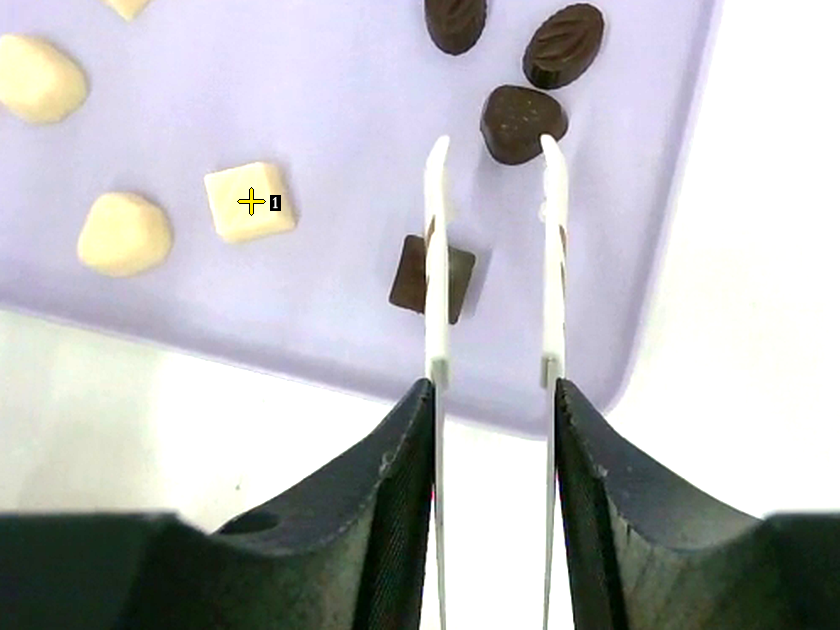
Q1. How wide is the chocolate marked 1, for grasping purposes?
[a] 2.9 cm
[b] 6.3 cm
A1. [a] 2.9 cm

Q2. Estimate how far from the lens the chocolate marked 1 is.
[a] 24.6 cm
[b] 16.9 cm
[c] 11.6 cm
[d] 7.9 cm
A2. [a] 24.6 cm

